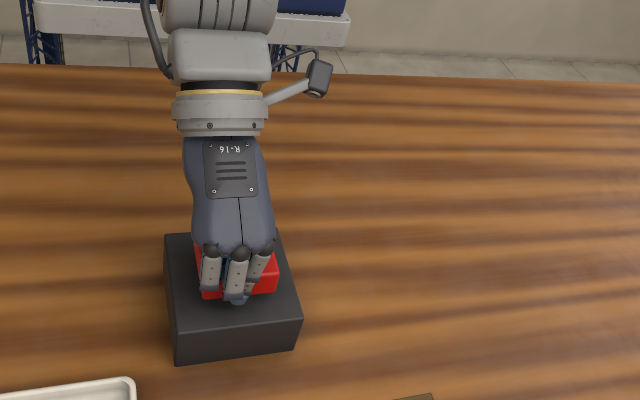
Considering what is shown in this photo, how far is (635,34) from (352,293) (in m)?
3.175

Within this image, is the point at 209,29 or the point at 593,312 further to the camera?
the point at 593,312

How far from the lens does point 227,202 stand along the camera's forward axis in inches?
14.55

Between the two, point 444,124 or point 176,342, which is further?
point 444,124

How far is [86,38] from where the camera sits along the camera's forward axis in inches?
88.39

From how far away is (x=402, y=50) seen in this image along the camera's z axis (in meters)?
2.712

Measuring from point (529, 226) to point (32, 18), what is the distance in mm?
1092

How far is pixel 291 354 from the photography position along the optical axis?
1.589ft

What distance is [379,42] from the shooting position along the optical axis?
2.643 m

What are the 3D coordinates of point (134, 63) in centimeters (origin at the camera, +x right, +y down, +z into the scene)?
(-71.7, -52.7, 219.9)

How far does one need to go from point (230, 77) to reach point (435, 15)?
8.051 ft

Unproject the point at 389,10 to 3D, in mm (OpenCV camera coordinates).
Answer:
(309, -844, 2534)

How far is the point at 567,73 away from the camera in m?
2.961

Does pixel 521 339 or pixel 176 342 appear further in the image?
pixel 521 339

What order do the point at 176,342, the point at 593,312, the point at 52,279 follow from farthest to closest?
1. the point at 593,312
2. the point at 52,279
3. the point at 176,342

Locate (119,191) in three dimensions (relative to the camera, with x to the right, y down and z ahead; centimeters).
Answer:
(-20.2, -0.9, 57.3)

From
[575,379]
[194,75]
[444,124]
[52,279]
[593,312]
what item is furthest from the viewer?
[444,124]

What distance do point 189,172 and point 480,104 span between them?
1.928 ft

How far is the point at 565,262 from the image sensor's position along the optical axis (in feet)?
2.104

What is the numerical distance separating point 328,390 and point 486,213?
0.313 m

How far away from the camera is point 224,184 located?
1.216 feet

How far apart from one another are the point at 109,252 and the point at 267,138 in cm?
24.3

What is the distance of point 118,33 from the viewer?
0.796 meters
